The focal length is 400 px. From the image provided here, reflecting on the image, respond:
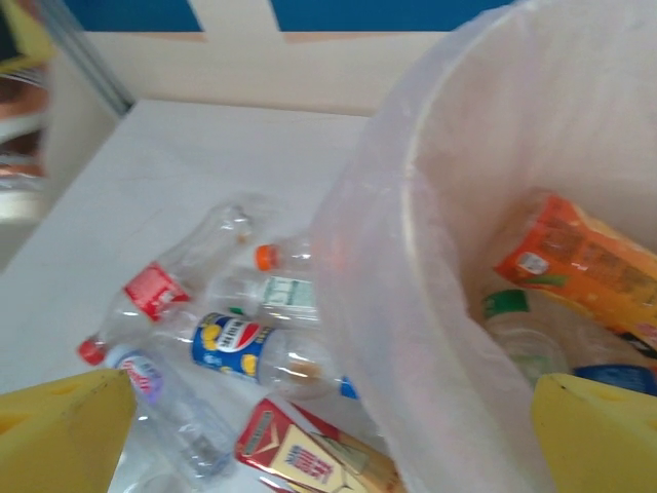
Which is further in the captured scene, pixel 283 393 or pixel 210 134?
pixel 210 134

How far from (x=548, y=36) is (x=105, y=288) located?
0.550m

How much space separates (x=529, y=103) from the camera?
0.701 feet

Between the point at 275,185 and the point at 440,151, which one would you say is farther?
the point at 275,185

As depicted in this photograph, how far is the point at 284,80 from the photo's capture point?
598mm

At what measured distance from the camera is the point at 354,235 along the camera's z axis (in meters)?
0.134

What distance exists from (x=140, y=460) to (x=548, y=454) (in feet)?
1.277

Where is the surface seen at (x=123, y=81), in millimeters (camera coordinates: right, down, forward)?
(-374, -304, 737)

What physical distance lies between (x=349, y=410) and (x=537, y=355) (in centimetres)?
17.2

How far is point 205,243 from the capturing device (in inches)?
19.77

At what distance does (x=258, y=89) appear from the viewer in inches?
24.96

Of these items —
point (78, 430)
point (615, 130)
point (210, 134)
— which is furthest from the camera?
point (210, 134)

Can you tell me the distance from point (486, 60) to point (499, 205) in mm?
113

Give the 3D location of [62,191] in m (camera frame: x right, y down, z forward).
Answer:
(-0.471, -0.098, 0.712)

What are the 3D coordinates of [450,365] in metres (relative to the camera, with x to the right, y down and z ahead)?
(0.031, 0.030, 0.102)

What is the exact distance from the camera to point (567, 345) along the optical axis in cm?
28.2

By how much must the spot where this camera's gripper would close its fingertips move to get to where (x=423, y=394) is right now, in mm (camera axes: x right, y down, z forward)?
(24, 5, 10)

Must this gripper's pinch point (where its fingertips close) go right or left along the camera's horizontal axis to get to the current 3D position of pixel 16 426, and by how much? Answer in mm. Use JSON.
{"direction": "left", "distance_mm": 53}

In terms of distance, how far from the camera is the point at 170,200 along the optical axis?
1.943ft

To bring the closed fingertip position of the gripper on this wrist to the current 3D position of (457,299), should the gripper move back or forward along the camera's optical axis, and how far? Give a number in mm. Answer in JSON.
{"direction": "forward", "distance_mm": 22}

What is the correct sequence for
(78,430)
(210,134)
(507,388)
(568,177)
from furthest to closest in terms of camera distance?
(210,134)
(568,177)
(507,388)
(78,430)

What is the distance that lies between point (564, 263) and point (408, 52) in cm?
35.3

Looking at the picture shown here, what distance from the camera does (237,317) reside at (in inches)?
16.71

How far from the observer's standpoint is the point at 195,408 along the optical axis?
381 mm

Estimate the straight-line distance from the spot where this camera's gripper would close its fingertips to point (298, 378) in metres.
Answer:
0.299

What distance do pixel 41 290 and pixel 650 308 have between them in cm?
66.9

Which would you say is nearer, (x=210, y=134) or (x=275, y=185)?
(x=275, y=185)
